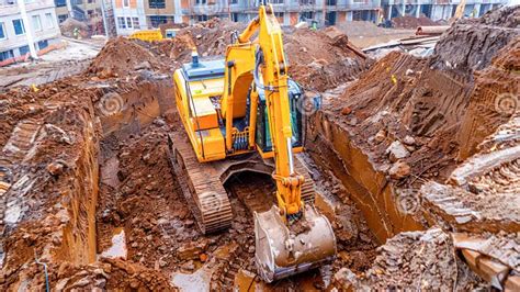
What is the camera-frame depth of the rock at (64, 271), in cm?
453.1
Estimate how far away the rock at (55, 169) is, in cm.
660.2
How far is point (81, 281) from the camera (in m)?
4.277
